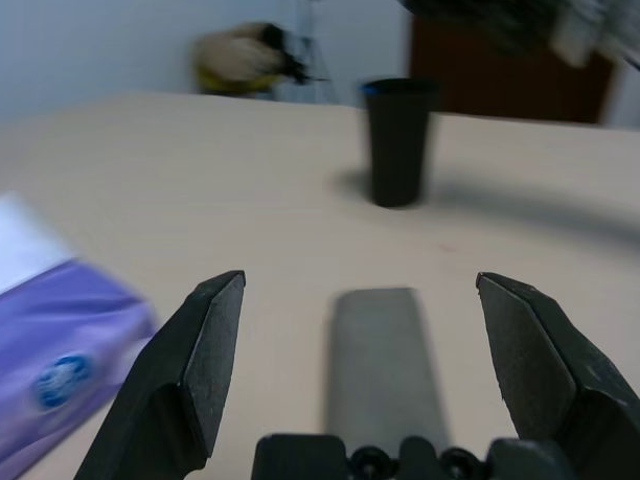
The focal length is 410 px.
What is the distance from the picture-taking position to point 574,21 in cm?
27.2

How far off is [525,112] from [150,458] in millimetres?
2052

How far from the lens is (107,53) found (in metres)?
1.41

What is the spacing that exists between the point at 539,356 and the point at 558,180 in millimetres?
417

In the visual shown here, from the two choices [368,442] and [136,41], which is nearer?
[368,442]

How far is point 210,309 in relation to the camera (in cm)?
9.7

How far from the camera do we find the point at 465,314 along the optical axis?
272 millimetres

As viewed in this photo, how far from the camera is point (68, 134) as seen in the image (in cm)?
75.7

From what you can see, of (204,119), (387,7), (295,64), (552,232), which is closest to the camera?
(552,232)

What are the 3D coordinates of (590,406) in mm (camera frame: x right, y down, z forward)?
(48, 29, 71)

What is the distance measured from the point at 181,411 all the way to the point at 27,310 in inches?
7.27

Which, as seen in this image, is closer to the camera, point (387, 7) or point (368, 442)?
point (368, 442)

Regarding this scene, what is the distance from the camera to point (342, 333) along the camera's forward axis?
9.10 inches

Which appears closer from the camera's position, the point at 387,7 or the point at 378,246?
the point at 378,246

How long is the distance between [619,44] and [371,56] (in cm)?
215.3

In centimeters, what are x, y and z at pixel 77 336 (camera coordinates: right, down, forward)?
(-12.6, 5.0, 21.3)

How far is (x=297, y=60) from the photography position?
168.4 cm

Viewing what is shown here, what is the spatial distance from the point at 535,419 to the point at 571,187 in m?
0.41

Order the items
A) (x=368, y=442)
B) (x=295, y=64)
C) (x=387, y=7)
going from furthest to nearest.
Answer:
(x=387, y=7) → (x=295, y=64) → (x=368, y=442)

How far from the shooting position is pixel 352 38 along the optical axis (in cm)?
221.1

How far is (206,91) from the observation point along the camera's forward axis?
1746mm

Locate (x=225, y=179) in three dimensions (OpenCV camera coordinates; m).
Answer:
(-0.116, -0.074, 0.506)

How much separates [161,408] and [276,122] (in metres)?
0.68
